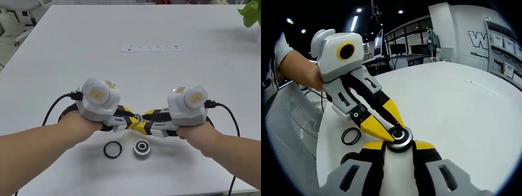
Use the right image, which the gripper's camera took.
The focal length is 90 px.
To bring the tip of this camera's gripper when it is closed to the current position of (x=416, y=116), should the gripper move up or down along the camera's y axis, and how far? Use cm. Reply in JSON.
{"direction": "up", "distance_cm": 2.7}

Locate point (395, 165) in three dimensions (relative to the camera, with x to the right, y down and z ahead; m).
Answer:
(0.000, 0.089, 0.094)

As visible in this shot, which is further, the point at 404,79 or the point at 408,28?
the point at 408,28

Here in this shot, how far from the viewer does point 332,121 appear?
19.2 centimetres

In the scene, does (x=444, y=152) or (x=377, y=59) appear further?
(x=377, y=59)

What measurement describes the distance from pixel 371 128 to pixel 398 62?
7.125 ft

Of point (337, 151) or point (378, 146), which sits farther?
point (337, 151)

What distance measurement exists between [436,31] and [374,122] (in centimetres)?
261.3

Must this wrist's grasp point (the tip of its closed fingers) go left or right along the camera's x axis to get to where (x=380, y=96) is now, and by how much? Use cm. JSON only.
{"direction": "left", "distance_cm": 2.7}

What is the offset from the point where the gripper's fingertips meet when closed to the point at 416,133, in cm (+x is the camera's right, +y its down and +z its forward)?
(3.2, -0.4, 1.1)

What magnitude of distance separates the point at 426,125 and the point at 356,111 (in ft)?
0.397

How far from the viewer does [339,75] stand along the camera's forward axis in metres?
0.106

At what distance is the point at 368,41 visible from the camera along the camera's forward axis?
12.698 ft

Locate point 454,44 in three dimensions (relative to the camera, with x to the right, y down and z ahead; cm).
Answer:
(143.6, -134.3, 138.3)

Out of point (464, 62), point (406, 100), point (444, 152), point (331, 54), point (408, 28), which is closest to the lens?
point (331, 54)

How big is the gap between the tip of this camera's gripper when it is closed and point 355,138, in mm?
80

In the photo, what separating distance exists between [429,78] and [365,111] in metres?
0.349

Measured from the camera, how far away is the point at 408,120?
0.169m

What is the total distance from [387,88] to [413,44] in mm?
3744

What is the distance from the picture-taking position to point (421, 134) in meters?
0.134

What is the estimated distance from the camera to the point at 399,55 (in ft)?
7.427

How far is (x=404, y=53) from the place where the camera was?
94.40 inches

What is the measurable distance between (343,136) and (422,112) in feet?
0.584

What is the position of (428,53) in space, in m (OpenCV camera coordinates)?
(0.906, -1.283, 2.008)

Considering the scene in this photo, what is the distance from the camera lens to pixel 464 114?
0.477 feet

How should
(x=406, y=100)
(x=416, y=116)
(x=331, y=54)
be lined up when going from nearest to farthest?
(x=331, y=54)
(x=416, y=116)
(x=406, y=100)

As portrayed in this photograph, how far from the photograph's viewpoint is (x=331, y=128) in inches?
6.68
